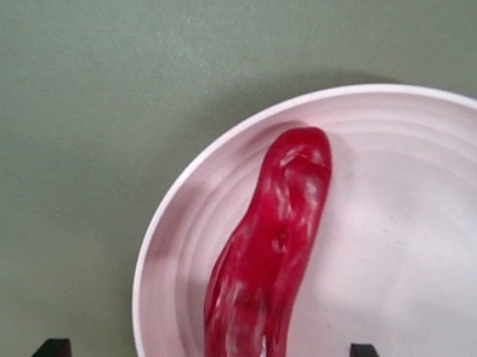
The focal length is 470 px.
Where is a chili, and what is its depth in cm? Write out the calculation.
Location: (267, 273)
Edge pixels: (210, 276), (296, 293)
Span in the image = sqrt((296 - 210)^2 + (293 - 276)^2) = 88 px
True span ≈ 3.4 cm
Depth = focal length * true span / span in the image = 470 * 3.4 / 88 = 18.2 cm
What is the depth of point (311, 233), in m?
0.18
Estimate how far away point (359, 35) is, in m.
0.19
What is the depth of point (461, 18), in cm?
18.2
